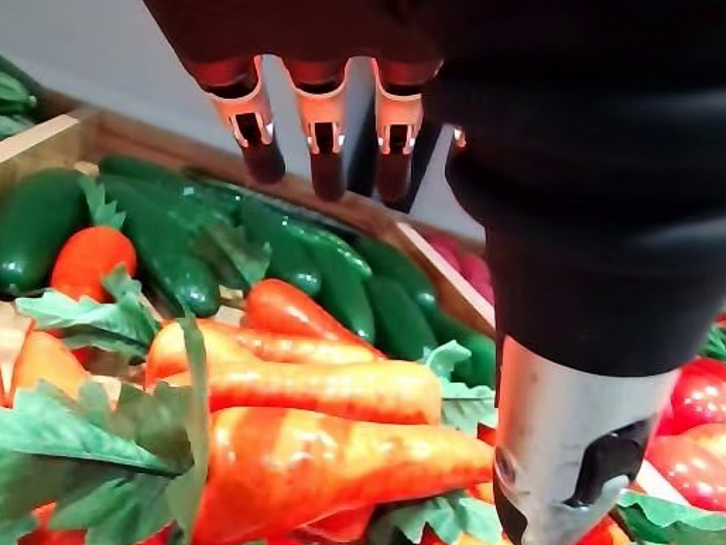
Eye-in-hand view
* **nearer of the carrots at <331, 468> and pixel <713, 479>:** carrots at <331, 468>
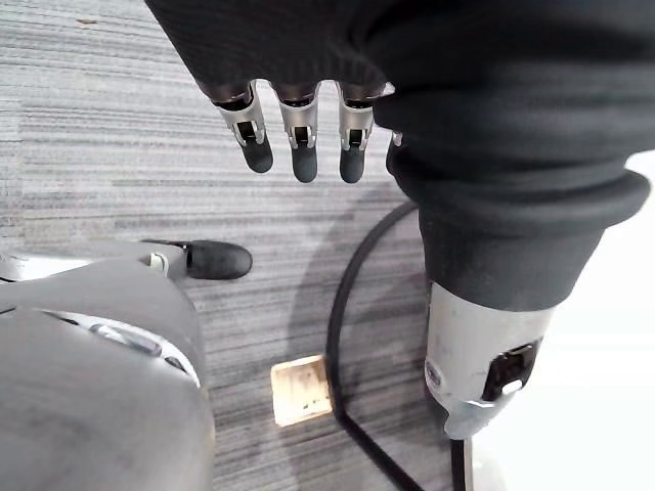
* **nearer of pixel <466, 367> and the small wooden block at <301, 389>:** pixel <466, 367>
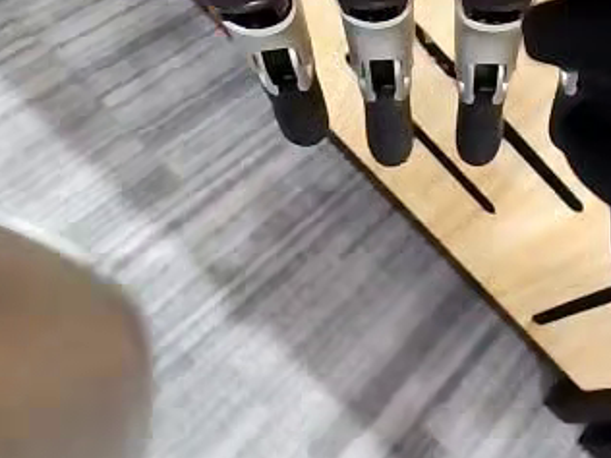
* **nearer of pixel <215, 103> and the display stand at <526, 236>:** display stand at <526, 236>
